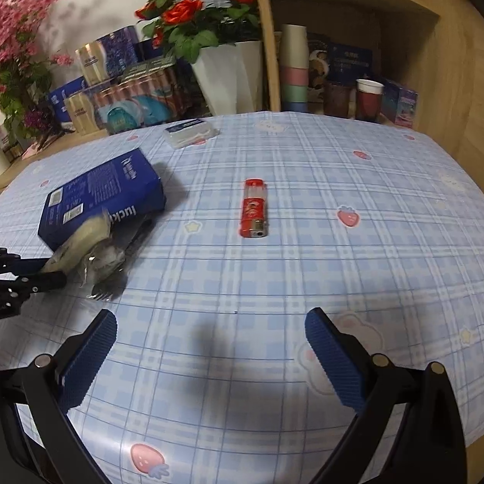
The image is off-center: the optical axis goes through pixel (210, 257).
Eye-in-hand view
### Can you work out the 3D position of the lighter relative to the camera? Please use x right, y down, z forward and give the numbers in cm.
[3.7, -1.8, 21.3]

